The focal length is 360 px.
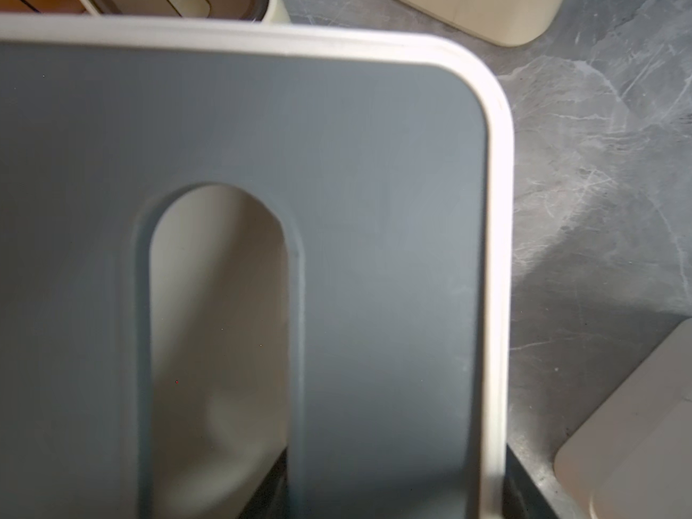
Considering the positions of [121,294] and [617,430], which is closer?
[121,294]

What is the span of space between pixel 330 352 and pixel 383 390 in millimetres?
13

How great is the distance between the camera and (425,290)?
7.4cm

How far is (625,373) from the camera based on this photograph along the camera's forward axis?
0.27 m

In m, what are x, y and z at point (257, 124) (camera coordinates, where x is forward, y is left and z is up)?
(0.075, 0.017, 0.025)

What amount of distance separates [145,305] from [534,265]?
290mm

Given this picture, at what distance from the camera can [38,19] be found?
0.253ft

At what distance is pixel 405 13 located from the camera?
329 millimetres

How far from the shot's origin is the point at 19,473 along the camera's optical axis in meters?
0.08

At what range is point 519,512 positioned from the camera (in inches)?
2.63

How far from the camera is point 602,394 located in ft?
0.89

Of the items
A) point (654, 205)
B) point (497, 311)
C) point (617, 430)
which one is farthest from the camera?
point (654, 205)

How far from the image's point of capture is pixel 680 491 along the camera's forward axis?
0.17m

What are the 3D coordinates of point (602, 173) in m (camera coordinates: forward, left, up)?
(0.286, -0.226, 0.071)

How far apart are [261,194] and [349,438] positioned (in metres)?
0.05

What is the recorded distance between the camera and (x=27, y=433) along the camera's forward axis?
0.08m

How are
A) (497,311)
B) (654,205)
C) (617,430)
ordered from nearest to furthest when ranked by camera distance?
(497,311) → (617,430) → (654,205)

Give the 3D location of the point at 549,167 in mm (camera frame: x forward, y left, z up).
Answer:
(294, -180, 76)

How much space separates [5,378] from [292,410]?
56mm

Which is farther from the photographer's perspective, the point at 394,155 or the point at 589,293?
the point at 589,293

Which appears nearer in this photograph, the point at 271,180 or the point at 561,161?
the point at 271,180

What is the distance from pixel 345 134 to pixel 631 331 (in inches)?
12.62

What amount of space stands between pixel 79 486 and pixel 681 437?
11.05 inches
